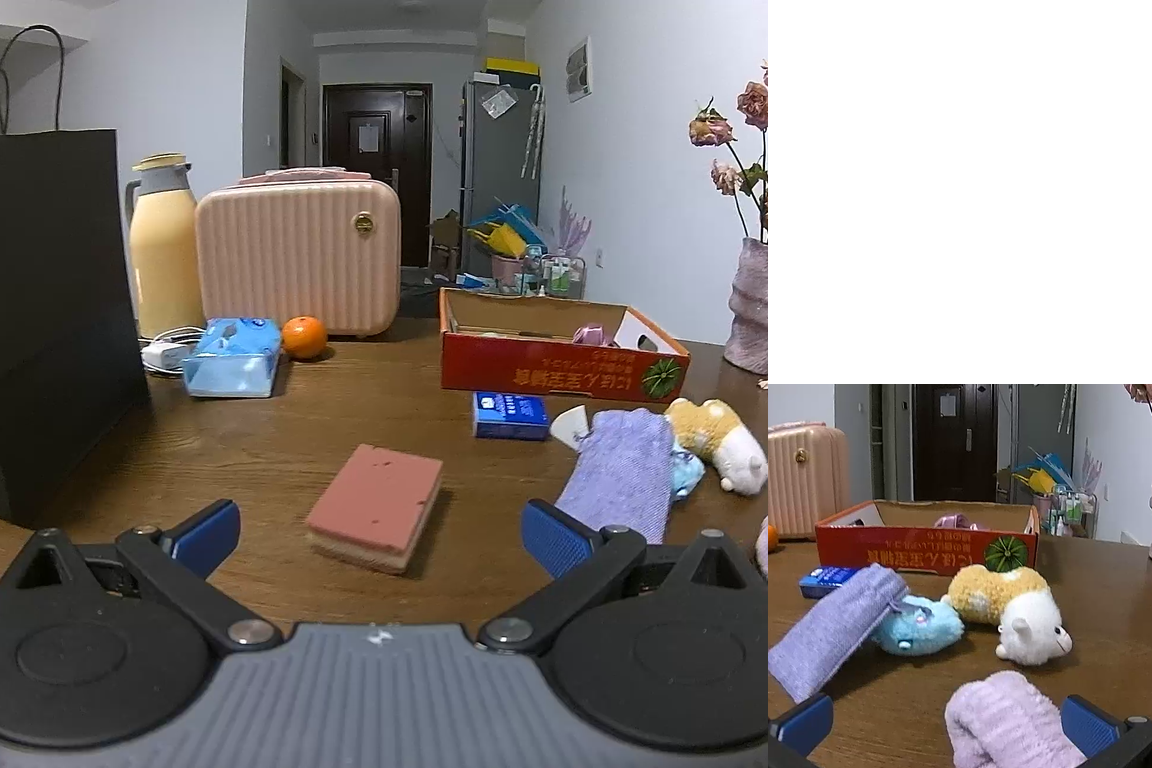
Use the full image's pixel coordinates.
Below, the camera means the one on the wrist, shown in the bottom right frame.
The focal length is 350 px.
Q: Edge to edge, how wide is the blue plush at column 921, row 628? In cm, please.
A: around 5.5 centimeters
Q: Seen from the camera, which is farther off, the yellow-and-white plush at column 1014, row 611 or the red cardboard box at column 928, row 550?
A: the red cardboard box
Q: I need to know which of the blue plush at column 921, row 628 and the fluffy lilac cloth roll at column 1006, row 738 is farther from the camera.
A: the blue plush
